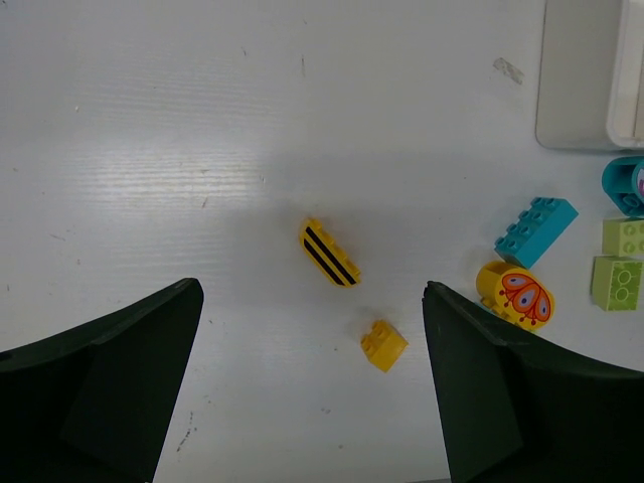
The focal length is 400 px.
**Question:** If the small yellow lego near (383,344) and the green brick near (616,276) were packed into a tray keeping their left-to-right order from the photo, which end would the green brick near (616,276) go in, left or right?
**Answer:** Right.

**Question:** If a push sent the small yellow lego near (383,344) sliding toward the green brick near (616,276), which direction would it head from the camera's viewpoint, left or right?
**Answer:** Right.

